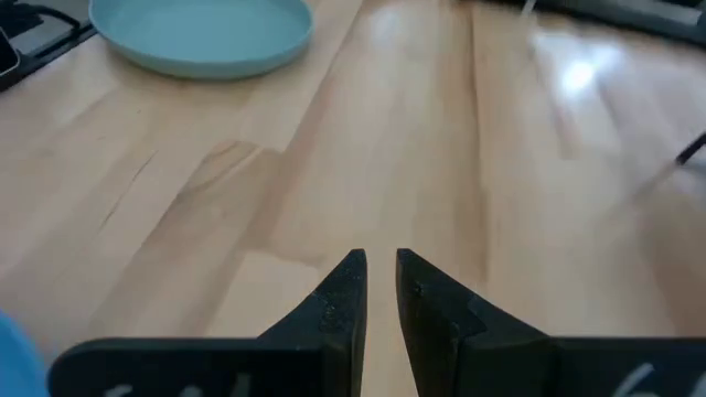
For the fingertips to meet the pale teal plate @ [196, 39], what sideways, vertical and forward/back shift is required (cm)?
The pale teal plate @ [196, 39] is 14.8 cm to the left, 8.0 cm up and 25.0 cm forward.
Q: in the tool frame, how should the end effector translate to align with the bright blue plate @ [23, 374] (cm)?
The move is 12.1 cm to the left and 4.1 cm down.
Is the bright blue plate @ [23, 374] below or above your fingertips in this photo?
The bright blue plate @ [23, 374] appears below the fingertips in the photo.
